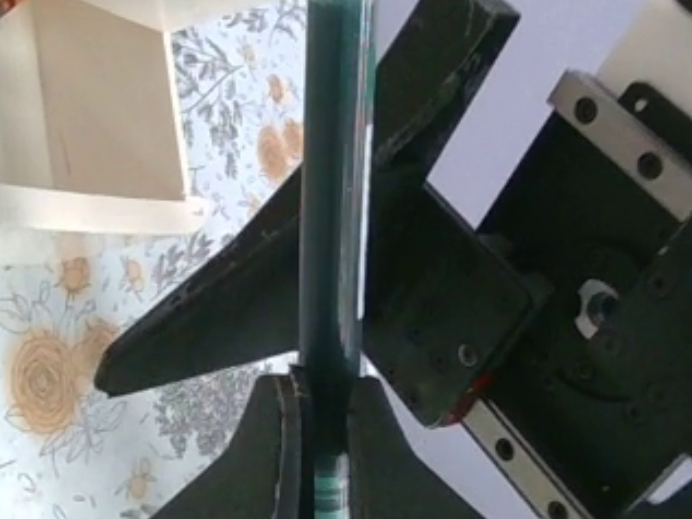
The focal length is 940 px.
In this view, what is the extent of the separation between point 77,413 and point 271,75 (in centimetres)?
32.1

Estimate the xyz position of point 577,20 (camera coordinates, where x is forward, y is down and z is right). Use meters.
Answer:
(0.737, -0.187, 0.181)

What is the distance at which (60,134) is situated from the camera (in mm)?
419

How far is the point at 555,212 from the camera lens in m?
0.224

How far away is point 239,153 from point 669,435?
1.446ft

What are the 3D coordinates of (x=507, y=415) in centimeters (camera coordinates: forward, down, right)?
(23.4, 3.9, 4.0)

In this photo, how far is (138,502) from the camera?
17.57 inches

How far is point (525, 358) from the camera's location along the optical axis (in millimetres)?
232

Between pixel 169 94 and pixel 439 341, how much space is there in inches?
8.24

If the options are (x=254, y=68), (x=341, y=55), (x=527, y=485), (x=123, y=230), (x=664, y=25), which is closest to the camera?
(x=341, y=55)

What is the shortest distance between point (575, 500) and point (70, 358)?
0.879 feet

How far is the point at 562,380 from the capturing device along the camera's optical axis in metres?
0.226

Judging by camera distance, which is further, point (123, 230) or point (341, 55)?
point (123, 230)

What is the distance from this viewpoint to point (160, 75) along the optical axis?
396mm

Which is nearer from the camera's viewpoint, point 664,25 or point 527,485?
point 664,25

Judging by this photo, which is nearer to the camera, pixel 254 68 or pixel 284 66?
pixel 254 68

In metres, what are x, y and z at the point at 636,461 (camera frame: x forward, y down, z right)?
(0.216, 0.047, 0.067)

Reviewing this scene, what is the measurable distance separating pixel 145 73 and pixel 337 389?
289 mm

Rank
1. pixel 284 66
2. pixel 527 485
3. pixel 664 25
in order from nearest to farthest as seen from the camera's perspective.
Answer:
pixel 664 25 < pixel 527 485 < pixel 284 66

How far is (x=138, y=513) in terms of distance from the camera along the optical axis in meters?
0.445

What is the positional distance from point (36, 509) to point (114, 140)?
15.8 cm

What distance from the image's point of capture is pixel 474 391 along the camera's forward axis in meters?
0.233

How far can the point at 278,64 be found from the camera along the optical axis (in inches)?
26.57
